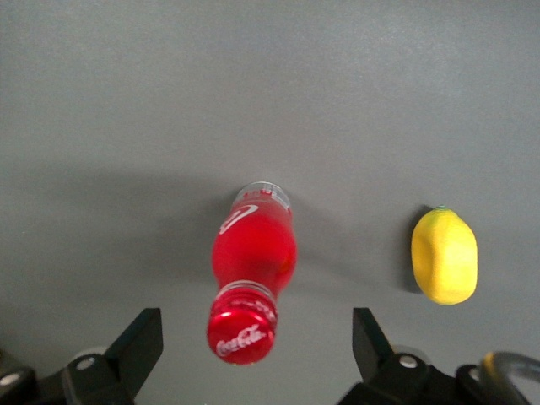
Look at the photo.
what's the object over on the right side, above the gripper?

it's a yellow lemon.

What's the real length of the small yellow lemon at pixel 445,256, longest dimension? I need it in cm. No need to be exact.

8

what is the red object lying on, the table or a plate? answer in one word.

table

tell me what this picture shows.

a red coca-cola bottle and a yellow lemon sit on a plain grey surface, with black gripper fingers at the bottom edge.

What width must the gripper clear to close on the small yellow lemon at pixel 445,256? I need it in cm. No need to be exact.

5

